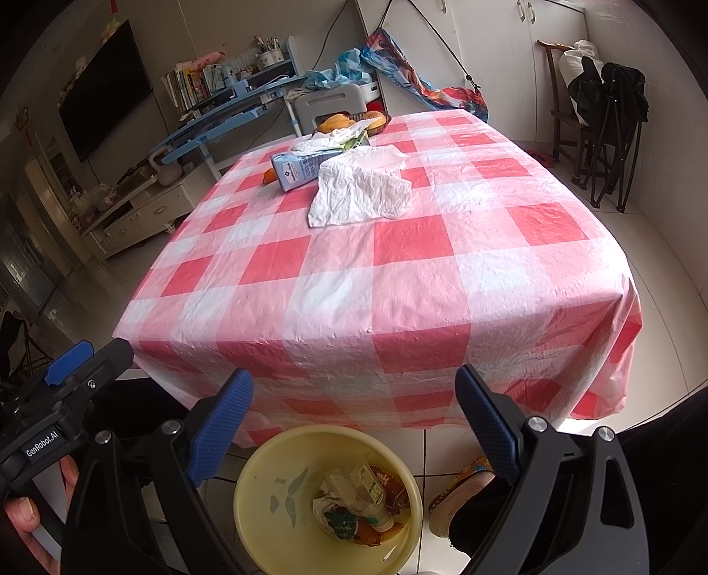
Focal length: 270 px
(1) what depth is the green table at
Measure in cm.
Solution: I can't spot any green table.
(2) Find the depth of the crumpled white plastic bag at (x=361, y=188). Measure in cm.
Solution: Approximately 24.4cm
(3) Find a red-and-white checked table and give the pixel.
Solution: (x=398, y=266)
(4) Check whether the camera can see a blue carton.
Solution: Yes
